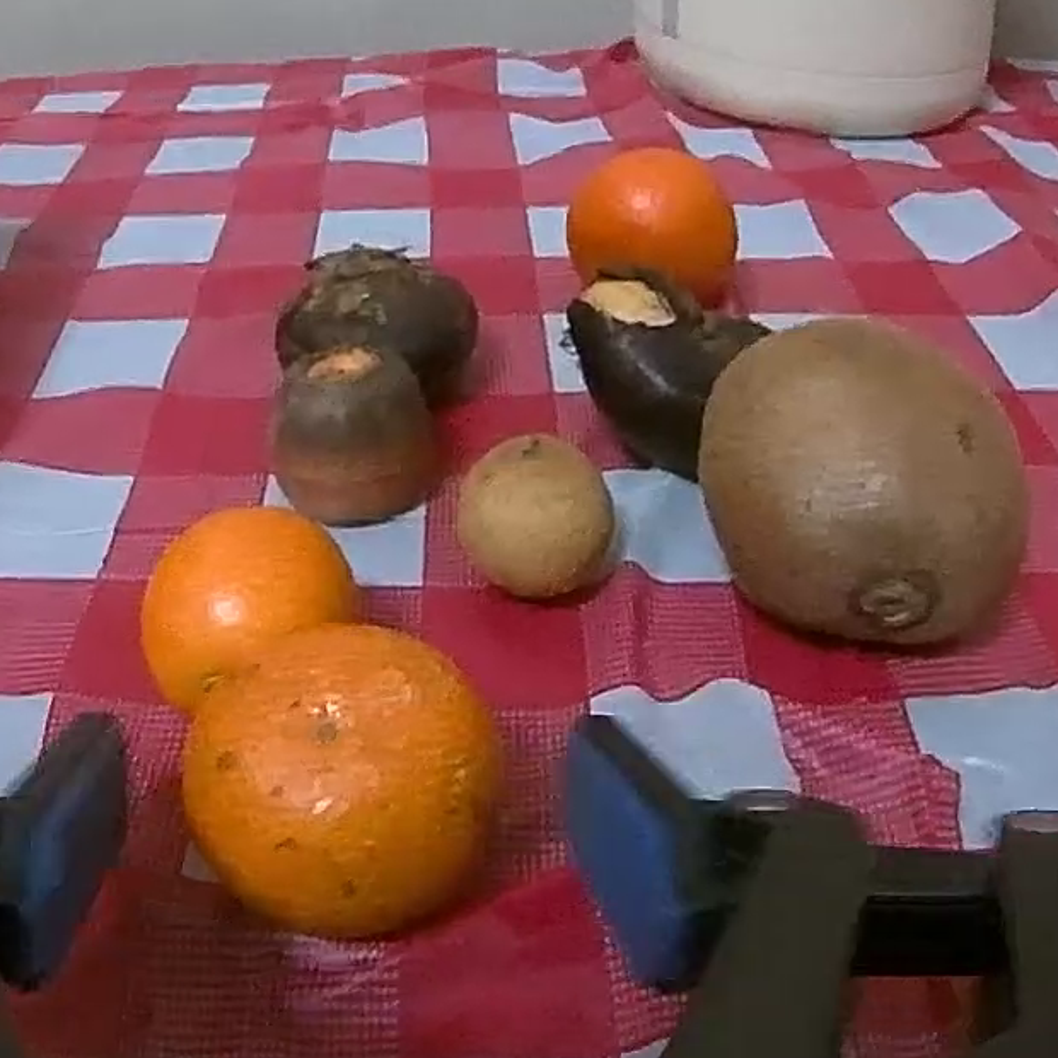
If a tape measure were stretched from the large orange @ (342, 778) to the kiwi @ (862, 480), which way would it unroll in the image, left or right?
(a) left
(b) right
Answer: (b)
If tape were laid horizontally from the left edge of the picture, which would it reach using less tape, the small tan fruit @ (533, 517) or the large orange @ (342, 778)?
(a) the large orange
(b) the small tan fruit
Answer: (a)
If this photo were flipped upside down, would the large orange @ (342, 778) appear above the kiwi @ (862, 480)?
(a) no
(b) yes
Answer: (b)
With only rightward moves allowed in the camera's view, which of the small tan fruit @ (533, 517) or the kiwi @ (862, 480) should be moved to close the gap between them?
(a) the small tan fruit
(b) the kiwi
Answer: (a)
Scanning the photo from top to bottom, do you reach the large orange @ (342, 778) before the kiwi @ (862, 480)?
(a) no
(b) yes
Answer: (a)
